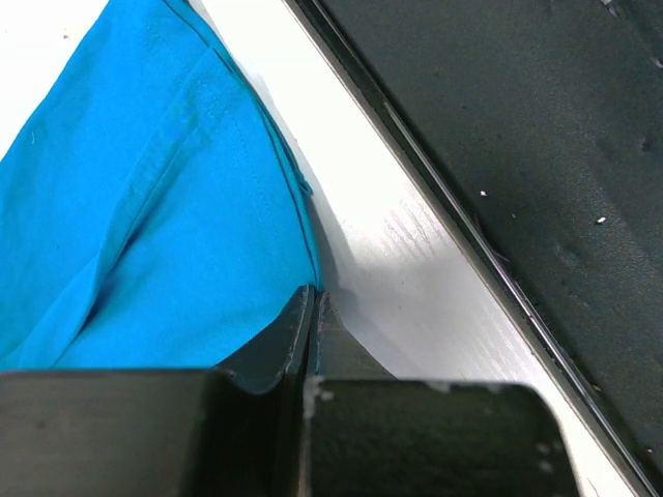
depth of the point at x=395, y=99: 143 mm.
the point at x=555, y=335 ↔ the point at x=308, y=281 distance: 89 mm.
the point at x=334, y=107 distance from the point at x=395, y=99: 24 mm.
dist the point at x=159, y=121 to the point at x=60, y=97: 79 mm.
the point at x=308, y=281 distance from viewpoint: 163 mm.
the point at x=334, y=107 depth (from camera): 153 mm.
